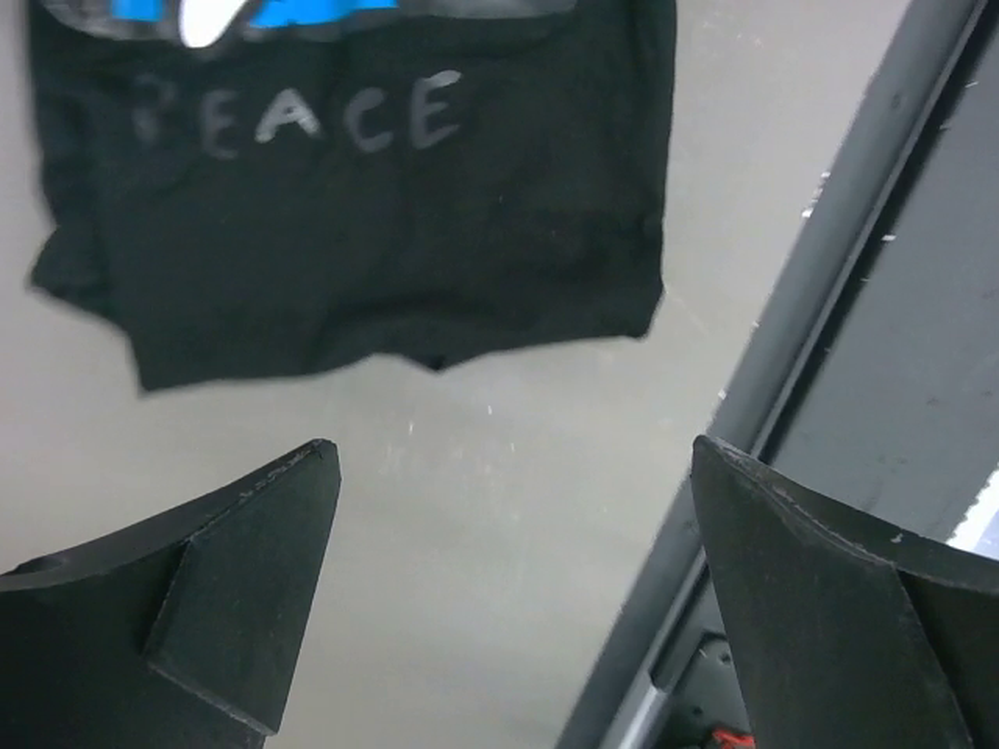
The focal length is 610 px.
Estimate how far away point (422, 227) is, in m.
0.248
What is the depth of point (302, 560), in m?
0.125
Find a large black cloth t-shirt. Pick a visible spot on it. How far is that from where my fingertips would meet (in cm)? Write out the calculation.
Where the fingertips would meet: pixel (511, 454), depth: about 14.9 cm
Large black cloth t-shirt: pixel (431, 188), depth: about 24.4 cm
Ahead = object depth - fingertip depth = 24.4 - 14.9 = 9.5 cm
Right of the fingertips: about -3.1 cm
Down from the fingertips: about -9.4 cm
Distance = sqrt(ahead^2 + right^2 + down^2) = sqrt(9.5^2 + (-3.1)^2 + (-9.4)^2) = 13.7 cm
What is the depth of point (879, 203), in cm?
28.0
